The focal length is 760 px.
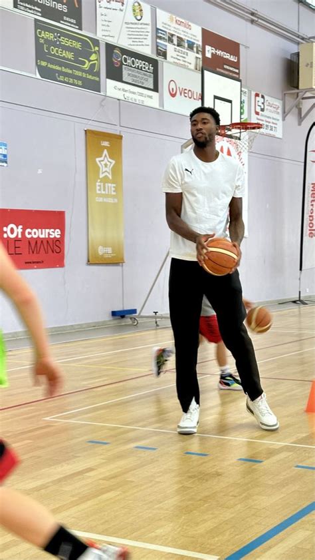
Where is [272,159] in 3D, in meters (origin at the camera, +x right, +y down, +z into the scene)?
(2.27, -2.39, 15.15)

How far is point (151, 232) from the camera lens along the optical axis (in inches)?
464

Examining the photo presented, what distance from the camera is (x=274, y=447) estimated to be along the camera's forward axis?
12.8 ft

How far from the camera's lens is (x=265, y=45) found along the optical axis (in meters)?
14.8

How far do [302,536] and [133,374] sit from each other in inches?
152

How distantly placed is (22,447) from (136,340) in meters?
4.99

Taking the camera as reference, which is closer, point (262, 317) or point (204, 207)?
point (204, 207)

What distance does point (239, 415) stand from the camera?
4711 millimetres

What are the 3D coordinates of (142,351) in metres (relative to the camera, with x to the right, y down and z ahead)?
(-0.15, 0.74, 7.91)

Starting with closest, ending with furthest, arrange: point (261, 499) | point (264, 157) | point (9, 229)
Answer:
point (261, 499), point (9, 229), point (264, 157)

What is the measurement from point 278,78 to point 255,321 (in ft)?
35.7

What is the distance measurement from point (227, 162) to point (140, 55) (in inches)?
299

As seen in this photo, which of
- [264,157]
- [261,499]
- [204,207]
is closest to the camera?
[261,499]

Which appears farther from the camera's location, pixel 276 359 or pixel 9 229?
pixel 9 229

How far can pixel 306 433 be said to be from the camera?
13.8 ft

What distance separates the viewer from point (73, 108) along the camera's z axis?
1014 centimetres

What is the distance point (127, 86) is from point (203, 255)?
7730mm

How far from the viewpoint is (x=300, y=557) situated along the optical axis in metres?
2.45

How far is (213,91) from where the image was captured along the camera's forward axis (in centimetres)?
1002

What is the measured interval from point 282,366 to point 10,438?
3139 mm

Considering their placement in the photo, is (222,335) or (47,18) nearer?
(222,335)

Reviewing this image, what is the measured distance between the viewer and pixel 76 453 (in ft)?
12.7

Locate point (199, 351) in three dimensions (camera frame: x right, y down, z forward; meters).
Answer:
(0.44, 0.75, 8.05)
